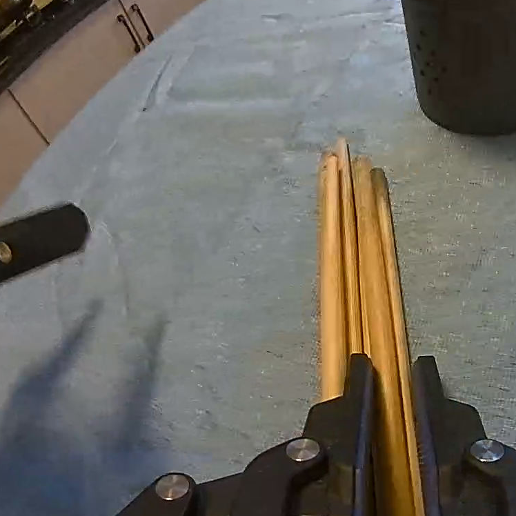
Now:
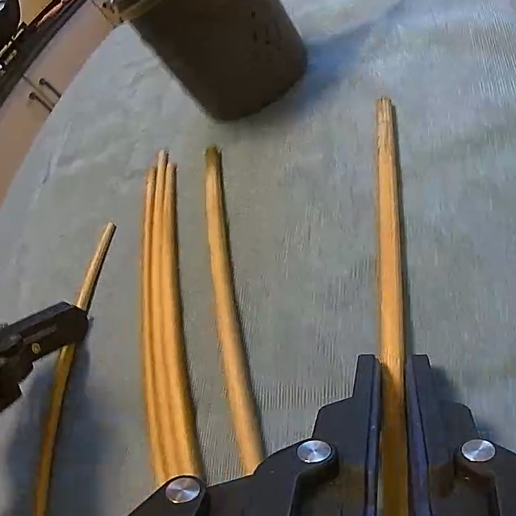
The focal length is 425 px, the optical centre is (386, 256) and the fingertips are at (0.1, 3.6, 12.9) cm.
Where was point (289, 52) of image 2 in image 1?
out of view
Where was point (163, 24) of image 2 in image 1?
out of view
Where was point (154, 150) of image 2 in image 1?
[332, 126]
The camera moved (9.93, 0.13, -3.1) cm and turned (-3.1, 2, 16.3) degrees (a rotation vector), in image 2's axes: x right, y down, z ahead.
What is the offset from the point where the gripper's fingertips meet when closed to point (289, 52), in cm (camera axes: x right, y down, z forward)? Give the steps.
Same point in image 1: out of view, so can't triangulate
Depth by eye ≈ 21.1 cm
Right of the camera ≈ -5.4 cm
Down from the camera ≈ -11.3 cm
Offset = (right, down, depth) - fingertips = (-5.4, -11.3, 21.1) - (0.1, 3.6, 12.9) = (-5.5, -14.9, 8.2) cm
Between the fingers? no
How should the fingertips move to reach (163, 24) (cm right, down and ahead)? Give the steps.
Same point in image 1: out of view, so can't triangulate
Depth by eye ≈ 16.1 cm
Right of the camera ≈ -10.7 cm
Down from the camera ≈ -11.2 cm
Offset = (right, down, depth) - fingertips = (-10.7, -11.2, 16.1) - (0.1, 3.6, 12.9) = (-10.8, -14.8, 3.2) cm
Between the fingers? no
